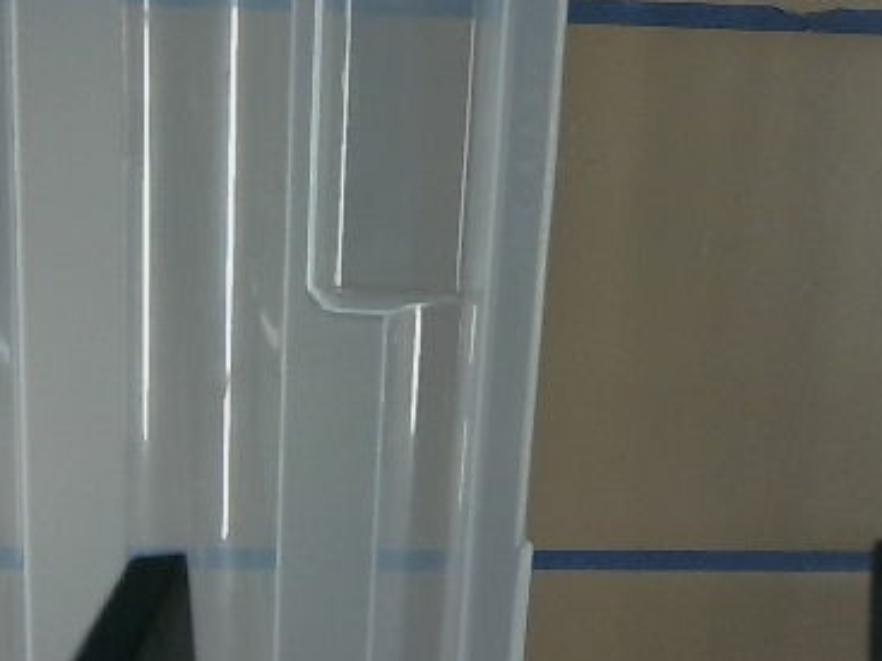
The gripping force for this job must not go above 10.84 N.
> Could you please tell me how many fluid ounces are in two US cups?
16 US fluid ounces
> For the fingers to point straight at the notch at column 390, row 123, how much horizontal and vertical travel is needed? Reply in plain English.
Correction is 3.3 cm to the left and 4.5 cm up.
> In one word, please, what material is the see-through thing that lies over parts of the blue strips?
Plastic
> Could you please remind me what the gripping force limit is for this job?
10.84 N
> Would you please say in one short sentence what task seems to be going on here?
The robot seems to be getting ready to handle a clear plastic item.
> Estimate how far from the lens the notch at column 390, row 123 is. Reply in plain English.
It's 44.5 cm away.
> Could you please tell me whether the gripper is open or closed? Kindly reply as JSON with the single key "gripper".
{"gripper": "open"}
